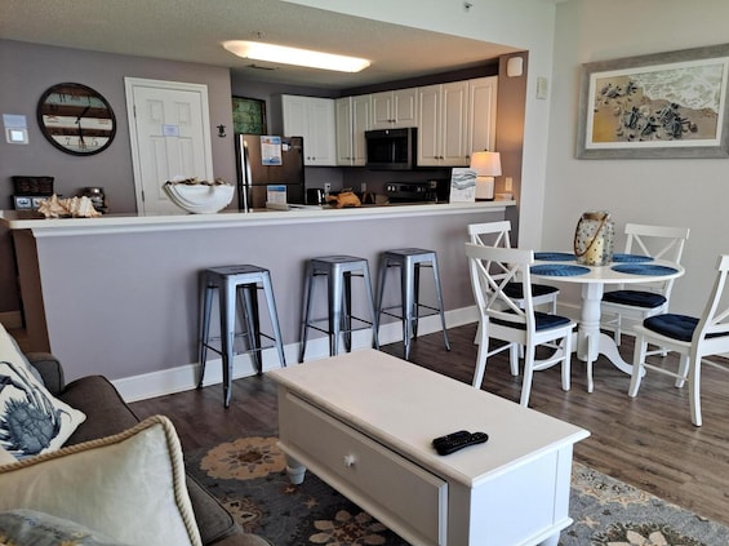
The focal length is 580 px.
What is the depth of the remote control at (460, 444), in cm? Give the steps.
Opposite edges: (434, 450), (486, 433)
True size across the view: about 16.3 cm
Size in pixels = sqrt((486 - 434)^2 + (450 - 433)^2) = 55 px
Depth = focal length * true size / size in pixels = 580 * 16.3 / 55 = 171.9 cm
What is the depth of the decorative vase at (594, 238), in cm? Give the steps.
Opposite edges: (594, 211), (593, 266)
True size across the view: about 35.4 cm
Size in pixels = sqrt((594 - 593)^2 + (266 - 211)^2) = 55 px
Depth = focal length * true size / size in pixels = 580 * 35.4 / 55 = 373.3 cm
